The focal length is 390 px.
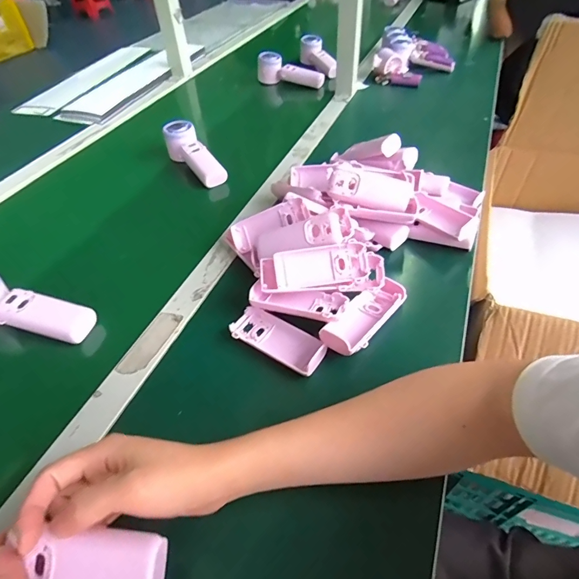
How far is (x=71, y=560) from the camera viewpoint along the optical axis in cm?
25.1

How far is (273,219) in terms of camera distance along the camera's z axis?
1.702 ft

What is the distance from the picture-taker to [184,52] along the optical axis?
0.973m

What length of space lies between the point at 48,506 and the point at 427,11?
1810 millimetres

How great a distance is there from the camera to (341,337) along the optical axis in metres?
0.390

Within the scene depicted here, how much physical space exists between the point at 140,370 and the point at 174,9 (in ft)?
2.879

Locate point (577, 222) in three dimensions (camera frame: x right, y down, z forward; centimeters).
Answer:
(55.5, -13.0, 75.2)

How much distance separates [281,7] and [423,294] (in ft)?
4.463

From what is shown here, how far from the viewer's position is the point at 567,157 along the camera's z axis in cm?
71.2

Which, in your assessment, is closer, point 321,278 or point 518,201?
point 321,278

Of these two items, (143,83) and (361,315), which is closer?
(361,315)

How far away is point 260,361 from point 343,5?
73.4 centimetres

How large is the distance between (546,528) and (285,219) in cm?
74.9

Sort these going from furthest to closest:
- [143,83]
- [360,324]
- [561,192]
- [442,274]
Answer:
[143,83] → [561,192] → [442,274] → [360,324]

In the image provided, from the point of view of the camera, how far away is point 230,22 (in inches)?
53.03

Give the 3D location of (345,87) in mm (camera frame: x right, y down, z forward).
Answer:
(124, -444, 858)

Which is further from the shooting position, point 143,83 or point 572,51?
point 143,83

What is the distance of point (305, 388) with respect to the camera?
0.422m

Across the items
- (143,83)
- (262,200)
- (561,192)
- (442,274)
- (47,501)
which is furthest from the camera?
(143,83)

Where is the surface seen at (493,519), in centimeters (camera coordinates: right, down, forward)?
(39.0, 43.8, 74.4)

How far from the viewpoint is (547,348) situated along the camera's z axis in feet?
1.482

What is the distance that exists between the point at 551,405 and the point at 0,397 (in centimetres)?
89.6

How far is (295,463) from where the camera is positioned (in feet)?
1.015
